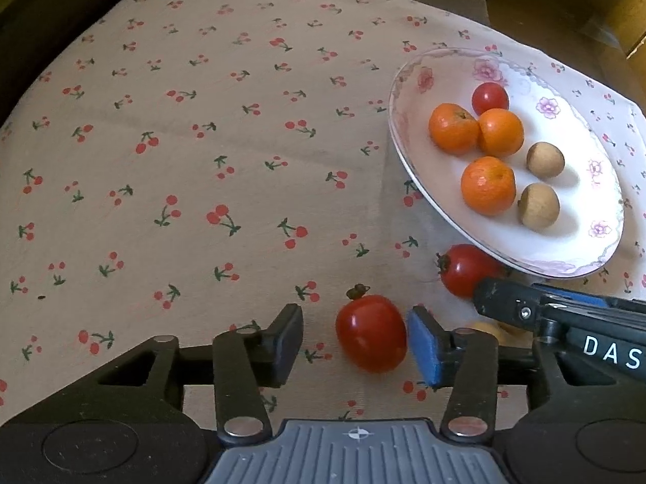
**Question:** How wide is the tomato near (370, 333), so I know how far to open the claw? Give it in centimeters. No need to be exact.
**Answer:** 3 cm

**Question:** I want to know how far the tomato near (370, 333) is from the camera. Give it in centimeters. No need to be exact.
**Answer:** 15 cm

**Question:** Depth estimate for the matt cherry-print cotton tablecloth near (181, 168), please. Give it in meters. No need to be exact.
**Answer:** 0.19 m

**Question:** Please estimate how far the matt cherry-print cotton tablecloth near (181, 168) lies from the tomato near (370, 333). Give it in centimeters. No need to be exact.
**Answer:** 13 cm

